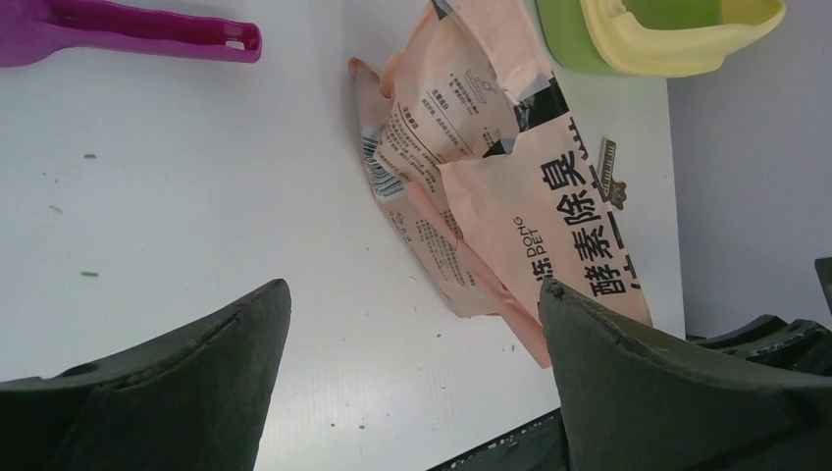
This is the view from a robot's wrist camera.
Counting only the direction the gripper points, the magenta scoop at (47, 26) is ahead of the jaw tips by 151 mm.
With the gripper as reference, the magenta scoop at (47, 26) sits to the left.
